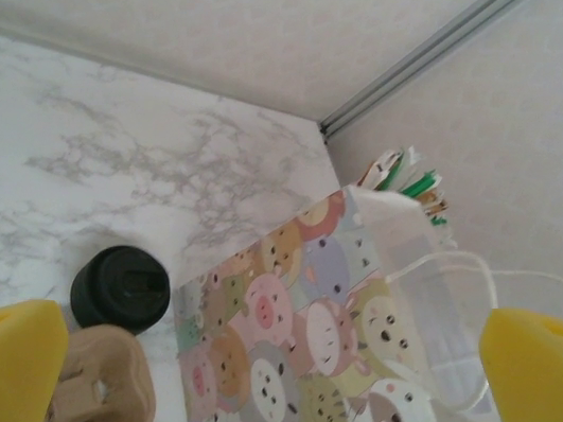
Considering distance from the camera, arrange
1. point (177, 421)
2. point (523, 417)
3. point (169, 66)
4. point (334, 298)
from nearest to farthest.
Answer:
point (523, 417)
point (334, 298)
point (177, 421)
point (169, 66)

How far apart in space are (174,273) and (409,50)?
1.932ft

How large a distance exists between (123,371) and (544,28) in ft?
2.477

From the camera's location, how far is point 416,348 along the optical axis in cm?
27.7

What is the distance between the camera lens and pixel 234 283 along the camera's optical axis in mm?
388

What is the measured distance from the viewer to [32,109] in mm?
453

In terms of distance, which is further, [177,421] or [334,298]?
[177,421]

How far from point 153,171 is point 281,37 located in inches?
11.59

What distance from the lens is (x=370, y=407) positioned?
0.913 ft

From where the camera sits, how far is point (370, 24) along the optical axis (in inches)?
26.25

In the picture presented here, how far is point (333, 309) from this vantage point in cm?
30.6

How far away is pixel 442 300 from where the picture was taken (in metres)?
0.347

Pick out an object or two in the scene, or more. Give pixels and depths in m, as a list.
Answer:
- animal-print bag (293, 347): 0.326 m

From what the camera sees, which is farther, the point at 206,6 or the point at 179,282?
the point at 206,6

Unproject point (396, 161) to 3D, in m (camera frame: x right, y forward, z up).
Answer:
(0.151, 0.550, 0.065)

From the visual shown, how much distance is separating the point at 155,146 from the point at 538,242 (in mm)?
590

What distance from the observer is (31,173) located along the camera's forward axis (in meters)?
0.423

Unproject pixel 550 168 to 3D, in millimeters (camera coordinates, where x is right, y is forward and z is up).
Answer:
(412, 639, 66)
